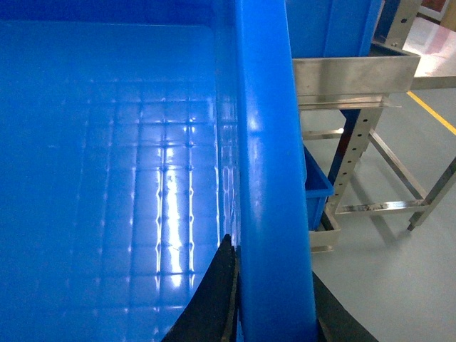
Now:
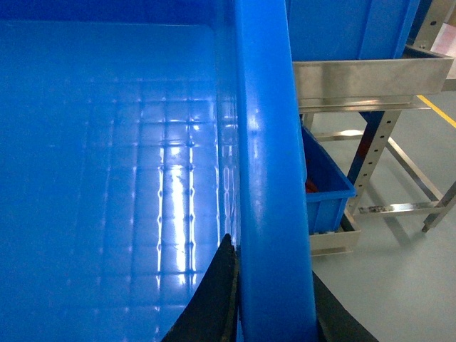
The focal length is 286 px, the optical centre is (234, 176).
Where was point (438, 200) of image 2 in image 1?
[422, 198]
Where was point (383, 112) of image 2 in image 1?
[359, 111]
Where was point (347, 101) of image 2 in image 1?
[315, 99]
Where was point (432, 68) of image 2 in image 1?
[399, 66]
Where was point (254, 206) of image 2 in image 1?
moved
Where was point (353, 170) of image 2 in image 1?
[334, 169]
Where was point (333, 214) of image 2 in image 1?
[312, 213]
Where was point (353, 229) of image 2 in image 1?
[333, 227]
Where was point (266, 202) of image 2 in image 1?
moved
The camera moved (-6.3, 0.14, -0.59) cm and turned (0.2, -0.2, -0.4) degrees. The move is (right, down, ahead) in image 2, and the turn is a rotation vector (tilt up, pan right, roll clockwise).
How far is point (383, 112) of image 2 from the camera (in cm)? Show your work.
Match in image 1: (359, 111)
Lens distortion: small
Without the rotation = (359, 111) rotated by (-0.2, 0.2, 0.4) degrees = (361, 113)
Parallax in x = 361 − 383 = -22 px
Pixels from centre = 361 − 234 = 127 px
Depth = (focal length × move right − pixels from centre × move ahead) ÷ parallax = (286 × (-6.3) − 127 × (-0.59)) ÷ (-22) = (-1801.8 − (-74.93)) ÷ (-22) = -1726.87 ÷ (-22) = 78.5 cm
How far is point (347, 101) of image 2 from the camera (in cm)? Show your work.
Match in image 1: (315, 99)
Lens distortion: small
Without the rotation = (315, 99) rotated by (-0.2, 0.2, 0.4) degrees = (317, 101)
Parallax in x = 317 − 347 = -30 px
Pixels from centre = 317 − 234 = 83 px
Depth = (focal length × move right − pixels from centre × move ahead) ÷ parallax = (286 × (-6.3) − 83 × (-0.59)) ÷ (-30) = (-1801.8 − (-48.97)) ÷ (-30) = -1752.83 ÷ (-30) = 58.4 cm
